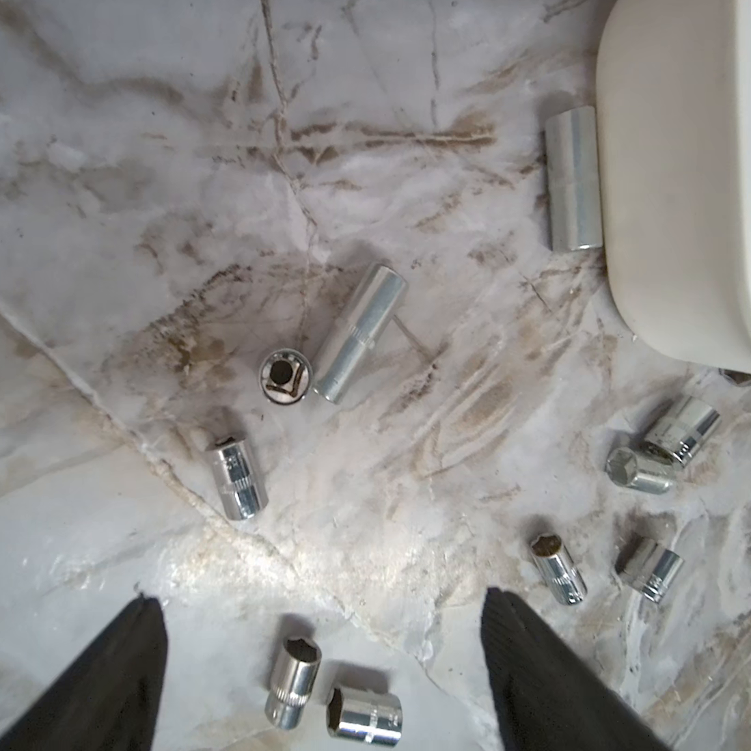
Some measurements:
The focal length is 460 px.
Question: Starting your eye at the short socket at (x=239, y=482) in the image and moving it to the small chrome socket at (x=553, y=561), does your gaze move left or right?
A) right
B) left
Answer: A

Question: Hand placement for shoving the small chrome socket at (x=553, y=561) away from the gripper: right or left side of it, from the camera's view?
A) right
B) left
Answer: B

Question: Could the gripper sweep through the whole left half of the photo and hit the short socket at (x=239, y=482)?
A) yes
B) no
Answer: A

